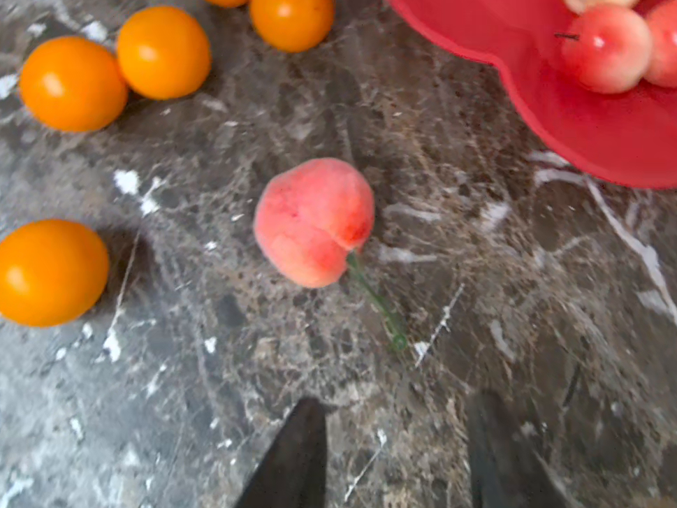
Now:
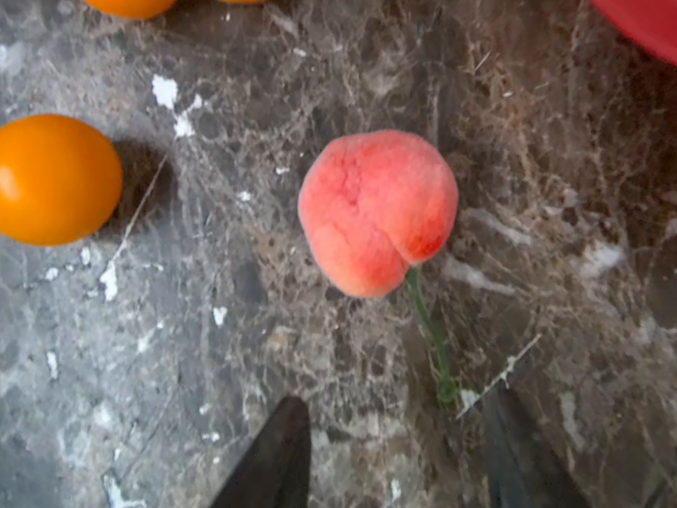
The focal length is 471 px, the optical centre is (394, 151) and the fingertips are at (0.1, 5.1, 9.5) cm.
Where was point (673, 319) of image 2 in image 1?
[555, 244]
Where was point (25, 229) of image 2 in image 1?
[38, 313]
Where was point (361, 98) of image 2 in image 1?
[287, 145]
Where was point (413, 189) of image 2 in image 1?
[335, 193]
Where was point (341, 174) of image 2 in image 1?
[281, 198]
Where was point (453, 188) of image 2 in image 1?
[366, 187]
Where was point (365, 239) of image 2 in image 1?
[309, 238]
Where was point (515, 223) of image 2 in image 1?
[425, 206]
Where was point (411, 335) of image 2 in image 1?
[367, 313]
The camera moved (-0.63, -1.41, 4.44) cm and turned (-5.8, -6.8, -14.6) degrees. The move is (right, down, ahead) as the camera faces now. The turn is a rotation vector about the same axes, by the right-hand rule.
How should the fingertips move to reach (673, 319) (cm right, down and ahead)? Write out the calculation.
In image 1: (555, 244)
Lens distortion: small
With the camera's turn undone = (555, 244) rotated by (5.8, 6.8, 14.6) degrees = (592, 244)
Shift in x = 592 - 673 = -81 px
Pixels from centre = 592 - 394 = 198 px
Depth = (focal length · move right - pixels from centre · move ahead) / shift = (471 · (-0.63) - 198 · 4.44) / (-81) = (-296.73 - 879.12) / (-81) = -1175.85 / (-81) = 14.5 cm
Right of the camera ≈ 8.5 cm
Down from the camera ≈ 4.9 cm
From the fingertips = (right, down, depth) - fingertips = (8.5, 4.9, 14.5) - (0.1, 5.1, 9.5) = (8.4, -0.2, 5.0) cm
Between the fingers? no
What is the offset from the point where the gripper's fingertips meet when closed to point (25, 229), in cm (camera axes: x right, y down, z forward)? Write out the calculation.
In image 1: (38, 313)
Lens distortion: small
With the camera's turn undone = (38, 313) rotated by (5.8, 6.8, 14.6) degrees = (104, 173)
Shift in x = 104 - 25 = 79 px
Pixels from centre = 104 - 394 = -290 px
Depth = (focal length · move right - pixels from centre · move ahead) / shift = (471 · (-0.63) - (-290) · 4.44) / 79 = (-296.73 - (-1287.6)) / 79 = 990.87 / 79 = 12.5 cm
Right of the camera = (x - centre x) · depth / focal length = (25 - 394) · 12.5 / 471 = -9.8 cm
Down from the camera = (y - centre y) · depth / focal length = (229 - 151) · 12.5 / 471 = 2.1 cm
From the fingertips = (right, down, depth) - fingertips = (-9.8, 2.1, 12.5) - (0.1, 5.1, 9.5) = (-9.9, -3.0, 3.0) cm
Between the fingers? no
